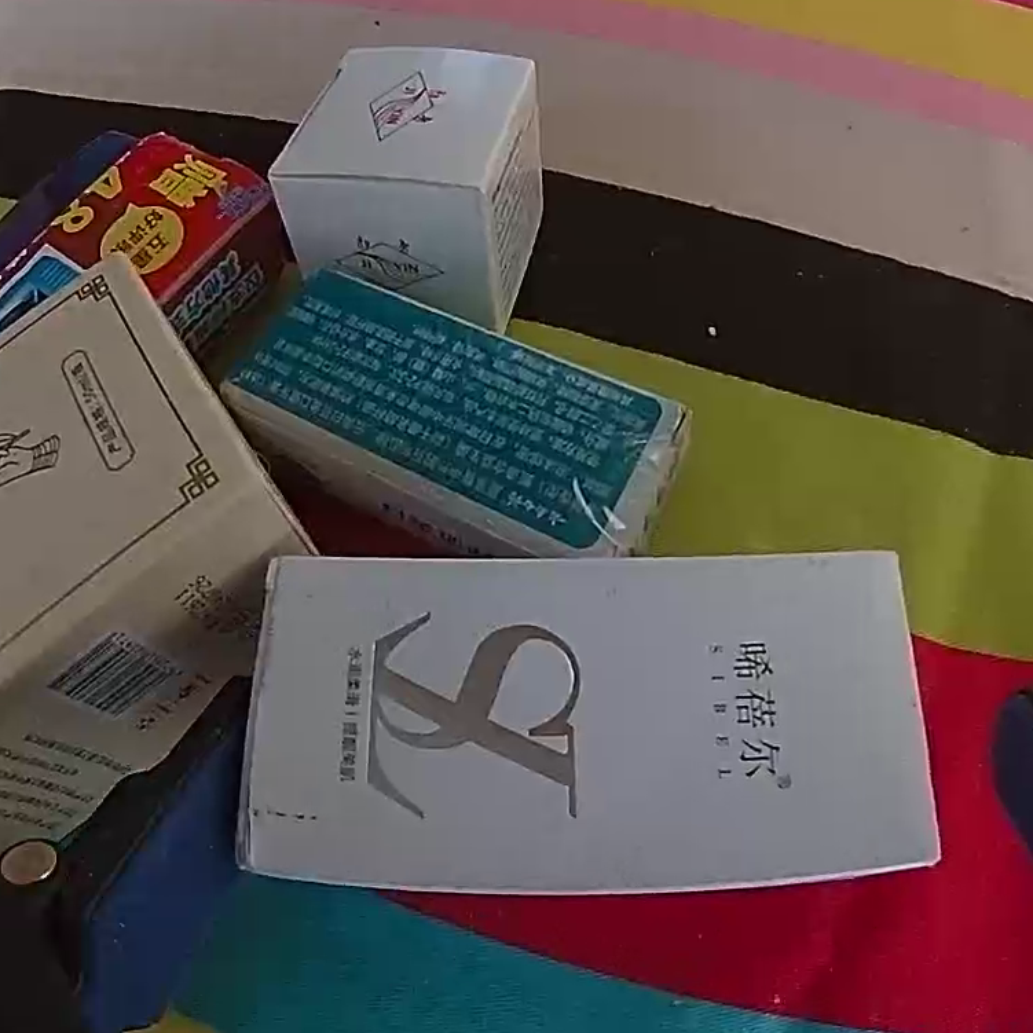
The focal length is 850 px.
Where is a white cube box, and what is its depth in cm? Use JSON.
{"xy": [414, 176], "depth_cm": 13.2}
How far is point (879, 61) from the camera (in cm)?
22.1
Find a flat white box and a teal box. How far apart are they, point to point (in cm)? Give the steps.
Flat white box: at (586, 726), depth ≈ 9.4 cm
Teal box: at (462, 438), depth ≈ 12.3 cm
Gap across the image ≈ 3.9 cm
Depth gap = 12.3 − 9.4 = 2.9 cm
Straight-line distance = √(gap across the image² + depth gap²) = √(3.9² + 2.9²) = 4.9 cm
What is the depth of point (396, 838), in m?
0.09
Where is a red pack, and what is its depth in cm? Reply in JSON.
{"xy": [174, 238], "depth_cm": 13.8}
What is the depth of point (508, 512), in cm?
11.8
